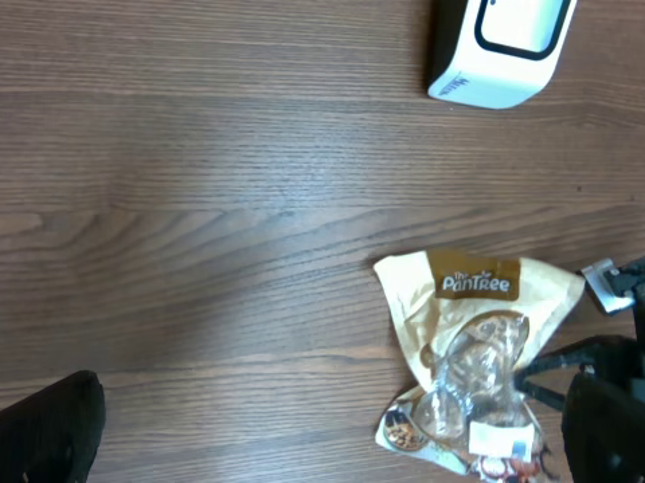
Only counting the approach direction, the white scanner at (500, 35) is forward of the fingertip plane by 29 cm.
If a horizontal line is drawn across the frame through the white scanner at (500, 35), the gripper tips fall below it.
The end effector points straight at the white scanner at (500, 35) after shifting 13 cm to the right and 7 cm up.
